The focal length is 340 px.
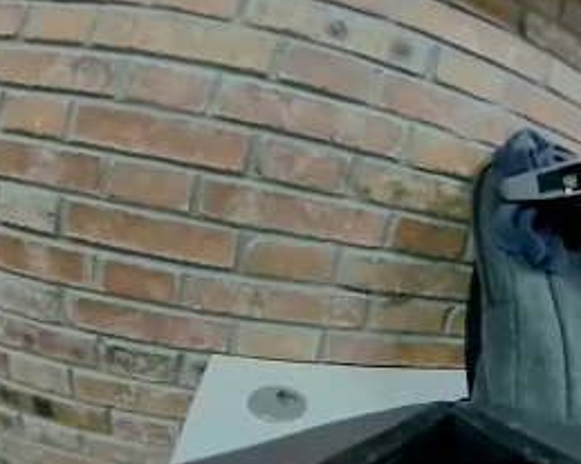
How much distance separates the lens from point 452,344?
46.0cm

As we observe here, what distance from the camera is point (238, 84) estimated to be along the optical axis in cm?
41.3

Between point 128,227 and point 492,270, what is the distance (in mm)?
429

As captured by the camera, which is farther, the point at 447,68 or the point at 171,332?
the point at 171,332

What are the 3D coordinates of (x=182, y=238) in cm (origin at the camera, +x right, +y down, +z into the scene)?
(-13.3, 0.8, 44.8)

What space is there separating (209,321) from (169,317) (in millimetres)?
54

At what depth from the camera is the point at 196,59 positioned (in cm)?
41.1

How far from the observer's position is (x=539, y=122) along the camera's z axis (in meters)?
0.391

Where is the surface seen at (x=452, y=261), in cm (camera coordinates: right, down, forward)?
(22.2, 4.2, 43.6)

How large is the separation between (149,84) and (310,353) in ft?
1.305

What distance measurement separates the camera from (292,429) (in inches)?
13.47

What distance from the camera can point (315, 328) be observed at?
46.1cm

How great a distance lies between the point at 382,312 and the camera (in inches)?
17.85

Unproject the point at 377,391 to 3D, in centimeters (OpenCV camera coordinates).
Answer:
(10.2, 21.2, 41.5)

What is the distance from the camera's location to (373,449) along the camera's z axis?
7.5 cm

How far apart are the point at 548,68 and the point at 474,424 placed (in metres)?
0.536

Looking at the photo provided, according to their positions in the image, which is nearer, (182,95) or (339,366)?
(182,95)

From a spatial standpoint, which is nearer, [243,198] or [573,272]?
[573,272]

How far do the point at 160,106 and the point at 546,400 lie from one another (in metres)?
0.507

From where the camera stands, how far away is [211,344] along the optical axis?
1.548ft

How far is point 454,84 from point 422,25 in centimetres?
8.9
